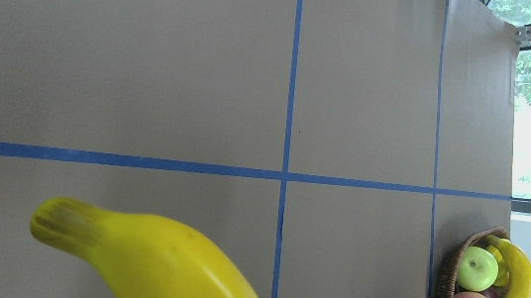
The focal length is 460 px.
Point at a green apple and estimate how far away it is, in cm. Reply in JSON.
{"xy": [478, 265], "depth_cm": 78.1}
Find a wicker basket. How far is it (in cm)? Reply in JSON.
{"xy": [446, 282], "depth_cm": 77.3}
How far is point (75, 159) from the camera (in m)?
0.383
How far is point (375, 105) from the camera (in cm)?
68.1
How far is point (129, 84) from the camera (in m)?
0.417
